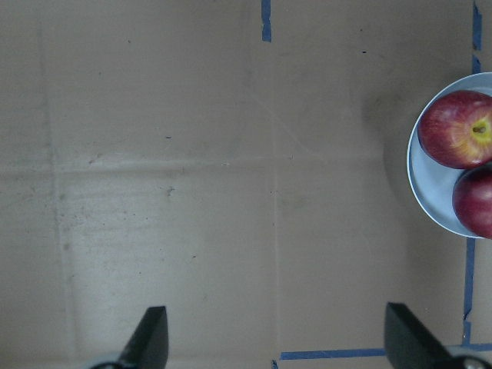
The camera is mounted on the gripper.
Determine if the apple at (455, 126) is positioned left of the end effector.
No
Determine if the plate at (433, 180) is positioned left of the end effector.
No
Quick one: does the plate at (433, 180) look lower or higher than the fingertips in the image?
In the image, the plate at (433, 180) appears higher than the fingertips.
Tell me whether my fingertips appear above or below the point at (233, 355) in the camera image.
The fingertips appear above the point at (233, 355) in the camera image.
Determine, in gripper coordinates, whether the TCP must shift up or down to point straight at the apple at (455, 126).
It's up.
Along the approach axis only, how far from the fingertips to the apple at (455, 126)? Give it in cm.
Close to 19 centimetres.
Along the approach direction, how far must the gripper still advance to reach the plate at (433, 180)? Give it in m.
Approx. 0.26 metres.
